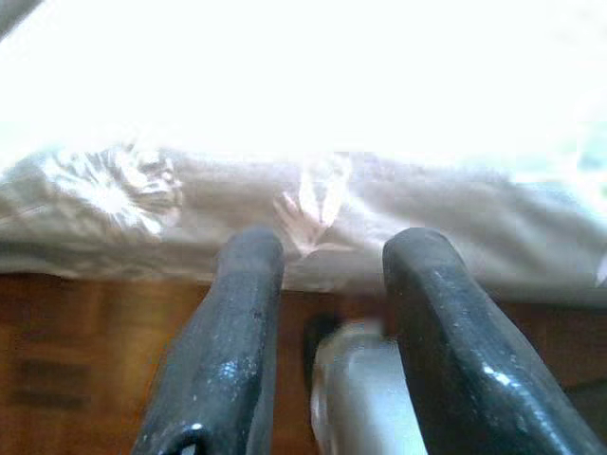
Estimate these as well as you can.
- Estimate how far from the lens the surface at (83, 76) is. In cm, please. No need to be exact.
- 23 cm
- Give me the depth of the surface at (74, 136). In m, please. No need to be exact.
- 0.23 m
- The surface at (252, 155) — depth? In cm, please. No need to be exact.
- 23 cm
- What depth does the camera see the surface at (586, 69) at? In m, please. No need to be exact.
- 0.22 m
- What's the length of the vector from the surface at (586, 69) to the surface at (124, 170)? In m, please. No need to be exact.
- 0.28 m
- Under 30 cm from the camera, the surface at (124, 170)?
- yes
